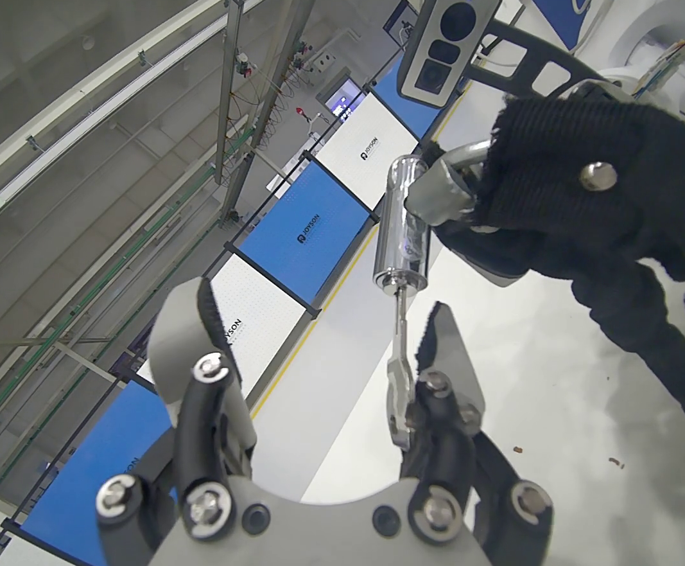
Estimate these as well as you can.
Compute the depth of the point at column 60, row 533 in camera coordinates. Report lengths in feet.
approximately 6.3 feet

Find the distance between the point at column 237, row 90 and the camera. Report lengths in feet.
approximately 18.4 feet

How far would I have to move to get from the point at column 60, row 533 to the point at column 241, row 362 in a straight line, in feet?
approximately 6.2 feet

